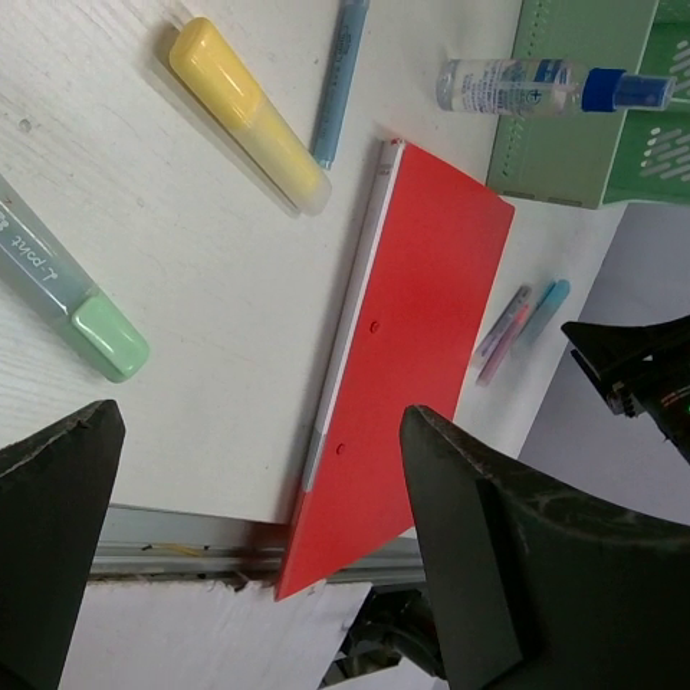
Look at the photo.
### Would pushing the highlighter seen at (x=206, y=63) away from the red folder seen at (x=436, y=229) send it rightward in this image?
No.

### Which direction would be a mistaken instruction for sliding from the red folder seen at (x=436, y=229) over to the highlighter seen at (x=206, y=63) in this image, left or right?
Right.

